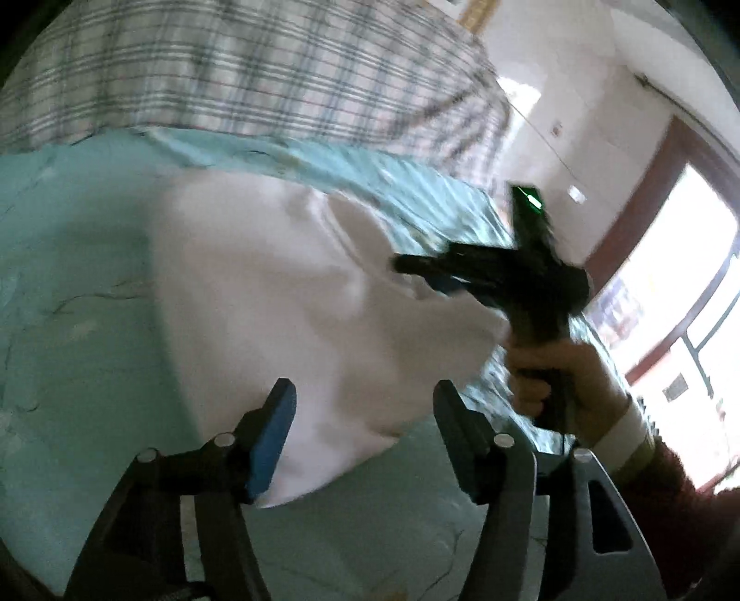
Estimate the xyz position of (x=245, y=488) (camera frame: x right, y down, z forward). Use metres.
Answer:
(-0.033, 0.049, 0.062)

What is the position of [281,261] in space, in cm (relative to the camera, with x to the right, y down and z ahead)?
(-6.9, -4.1, 23.0)

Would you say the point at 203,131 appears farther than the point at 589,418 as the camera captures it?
Yes

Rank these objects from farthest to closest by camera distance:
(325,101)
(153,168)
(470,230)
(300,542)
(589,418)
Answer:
(470,230) → (325,101) → (153,168) → (589,418) → (300,542)

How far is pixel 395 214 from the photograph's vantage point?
424 millimetres

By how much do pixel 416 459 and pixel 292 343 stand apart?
0.12m

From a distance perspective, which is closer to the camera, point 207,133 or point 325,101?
point 207,133

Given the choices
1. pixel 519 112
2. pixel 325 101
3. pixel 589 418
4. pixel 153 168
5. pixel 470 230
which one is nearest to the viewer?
pixel 589 418

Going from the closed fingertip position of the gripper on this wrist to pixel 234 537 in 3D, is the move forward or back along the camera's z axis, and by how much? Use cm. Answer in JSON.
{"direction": "back", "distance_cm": 8.8}

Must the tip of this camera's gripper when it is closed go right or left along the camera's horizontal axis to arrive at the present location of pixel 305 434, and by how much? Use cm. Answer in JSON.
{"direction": "left", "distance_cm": 3.6}

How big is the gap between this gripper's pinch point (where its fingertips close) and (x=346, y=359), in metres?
0.08

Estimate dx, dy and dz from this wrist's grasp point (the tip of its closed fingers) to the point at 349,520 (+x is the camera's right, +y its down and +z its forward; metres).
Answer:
(-0.009, 0.103, 0.020)

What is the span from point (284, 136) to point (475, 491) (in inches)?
19.85

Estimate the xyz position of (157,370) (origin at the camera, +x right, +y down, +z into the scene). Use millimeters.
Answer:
(-139, 40, 152)

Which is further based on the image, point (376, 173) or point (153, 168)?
point (376, 173)

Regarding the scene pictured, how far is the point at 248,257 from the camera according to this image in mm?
216

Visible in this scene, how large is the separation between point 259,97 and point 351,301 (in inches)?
14.27

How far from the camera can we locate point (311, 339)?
204 millimetres

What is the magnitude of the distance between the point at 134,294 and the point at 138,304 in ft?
0.04

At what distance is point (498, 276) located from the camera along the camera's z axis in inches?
7.76

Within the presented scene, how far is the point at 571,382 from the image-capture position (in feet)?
0.55

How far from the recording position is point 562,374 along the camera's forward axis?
0.17m

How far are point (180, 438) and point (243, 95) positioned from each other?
0.44 metres

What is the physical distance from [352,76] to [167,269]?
44.3 cm

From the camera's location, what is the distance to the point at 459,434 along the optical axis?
8.4 cm

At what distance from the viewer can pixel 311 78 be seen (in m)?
0.34

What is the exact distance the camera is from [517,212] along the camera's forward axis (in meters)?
0.21
